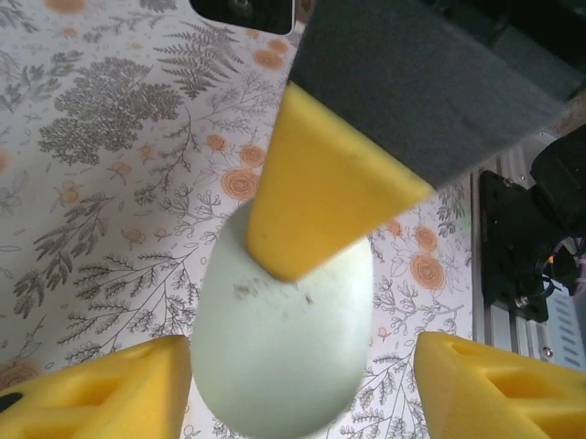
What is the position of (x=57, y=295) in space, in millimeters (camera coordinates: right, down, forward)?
(-162, 52, 240)

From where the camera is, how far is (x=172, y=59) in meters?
0.408

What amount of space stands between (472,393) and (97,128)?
0.356m

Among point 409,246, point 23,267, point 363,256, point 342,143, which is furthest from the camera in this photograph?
point 409,246

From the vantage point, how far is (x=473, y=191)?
454 millimetres

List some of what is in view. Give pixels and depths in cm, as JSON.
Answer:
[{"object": "case", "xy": [285, 358], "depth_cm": 7.7}]

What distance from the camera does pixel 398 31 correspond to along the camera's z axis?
69 mm

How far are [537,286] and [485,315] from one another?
0.270 ft

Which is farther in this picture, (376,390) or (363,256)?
(376,390)

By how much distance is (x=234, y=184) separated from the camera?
0.339 meters

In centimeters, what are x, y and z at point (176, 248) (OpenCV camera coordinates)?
(-9.6, 2.3, 28.6)

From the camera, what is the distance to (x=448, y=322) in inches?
13.01

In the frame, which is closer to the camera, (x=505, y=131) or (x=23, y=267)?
(x=505, y=131)

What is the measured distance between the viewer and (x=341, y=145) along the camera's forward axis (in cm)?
6.7

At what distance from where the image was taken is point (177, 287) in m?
0.269

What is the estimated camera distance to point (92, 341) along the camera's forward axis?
23.2 cm

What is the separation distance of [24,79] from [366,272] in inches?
15.33

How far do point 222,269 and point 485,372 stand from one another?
0.189 feet
